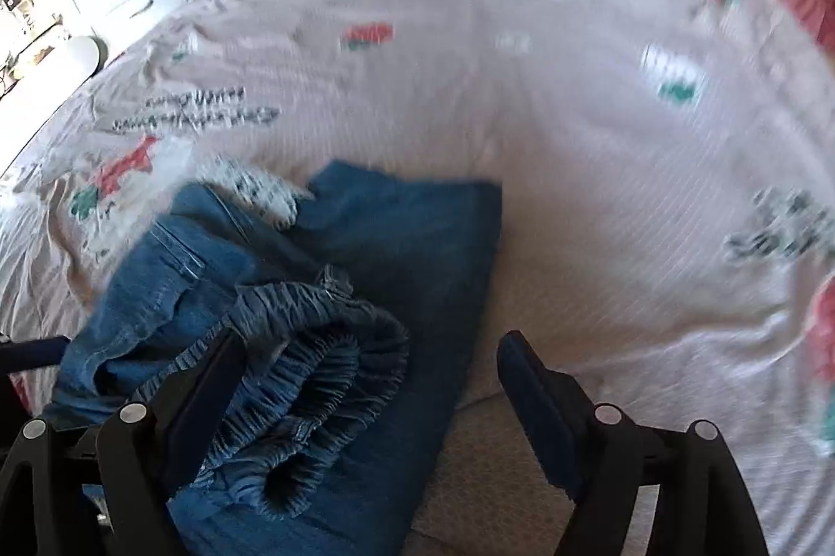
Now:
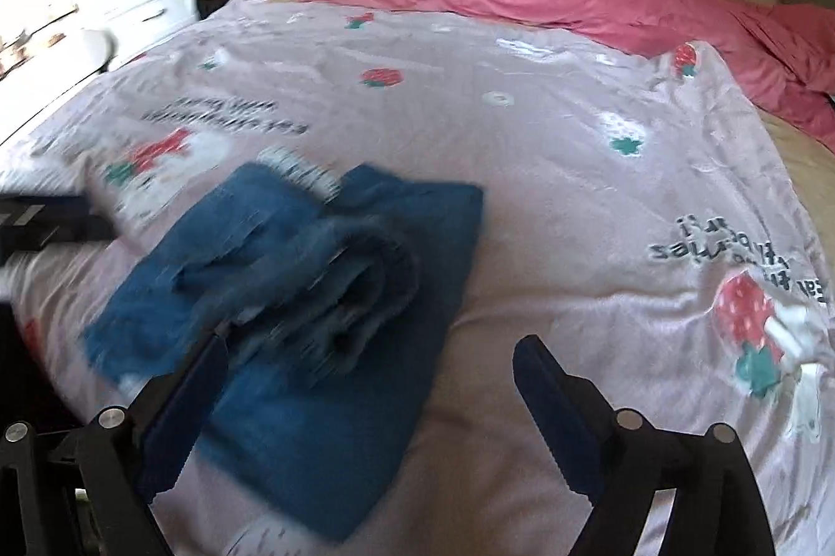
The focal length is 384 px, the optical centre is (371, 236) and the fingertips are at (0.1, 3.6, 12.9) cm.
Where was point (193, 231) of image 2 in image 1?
[121, 297]
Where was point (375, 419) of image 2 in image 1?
[352, 537]
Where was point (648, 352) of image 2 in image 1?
[725, 411]
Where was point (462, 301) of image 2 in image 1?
[473, 365]
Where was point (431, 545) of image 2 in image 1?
out of view
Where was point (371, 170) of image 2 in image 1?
[348, 167]
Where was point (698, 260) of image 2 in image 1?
[785, 260]
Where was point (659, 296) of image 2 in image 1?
[741, 324]
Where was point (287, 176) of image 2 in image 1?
[236, 196]
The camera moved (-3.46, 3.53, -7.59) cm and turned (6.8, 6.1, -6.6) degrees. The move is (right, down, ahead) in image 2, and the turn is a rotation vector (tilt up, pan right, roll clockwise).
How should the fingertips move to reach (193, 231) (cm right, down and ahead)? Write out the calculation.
Same point in image 1: (121, 297)
Lens distortion: too large to triangulate
Depth by eye ≈ 22.3 cm
Right of the camera ≈ -11.1 cm
Down from the camera ≈ -0.3 cm
From the fingertips = (right, down, depth) - fingertips = (-11.1, -0.3, 22.3) - (0.1, 3.6, 12.9) = (-11.2, -3.9, 9.4) cm
Would the fingertips close on that exact spot? no
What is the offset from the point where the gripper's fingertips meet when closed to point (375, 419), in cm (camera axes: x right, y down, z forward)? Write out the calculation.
Same point in image 1: (352, 537)
Lens distortion: too large to triangulate
Depth by eye ≈ 16.9 cm
Right of the camera ≈ 0.2 cm
Down from the camera ≈ 8.8 cm
From the fingertips = (right, down, depth) - fingertips = (0.2, 8.8, 16.9) - (0.1, 3.6, 12.9) = (0.1, 5.2, 4.0) cm
Would the fingertips close on that exact spot? no
